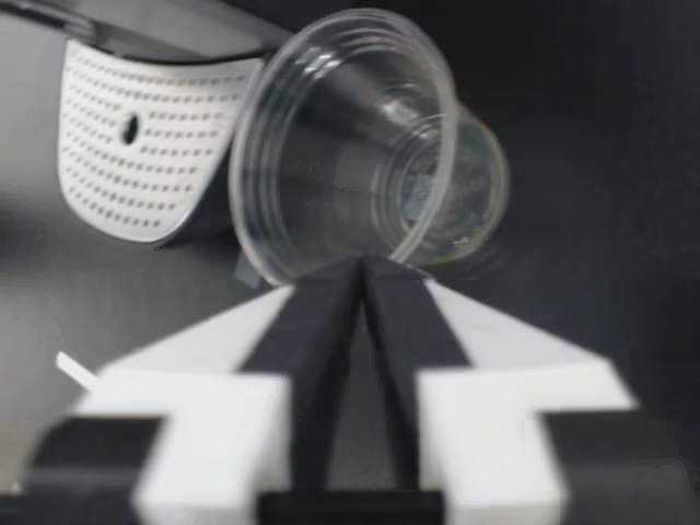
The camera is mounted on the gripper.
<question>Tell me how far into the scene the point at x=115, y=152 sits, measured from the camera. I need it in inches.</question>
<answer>roughly 14.9 inches</answer>
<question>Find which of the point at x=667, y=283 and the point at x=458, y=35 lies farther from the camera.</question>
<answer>the point at x=458, y=35</answer>
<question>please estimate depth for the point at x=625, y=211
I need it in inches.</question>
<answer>roughly 9.1 inches</answer>
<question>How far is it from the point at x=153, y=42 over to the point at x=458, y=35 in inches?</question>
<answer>roughly 5.5 inches</answer>
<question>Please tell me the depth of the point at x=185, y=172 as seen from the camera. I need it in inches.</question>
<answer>roughly 13.3 inches</answer>
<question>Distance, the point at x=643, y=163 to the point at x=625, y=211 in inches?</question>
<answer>roughly 0.7 inches</answer>
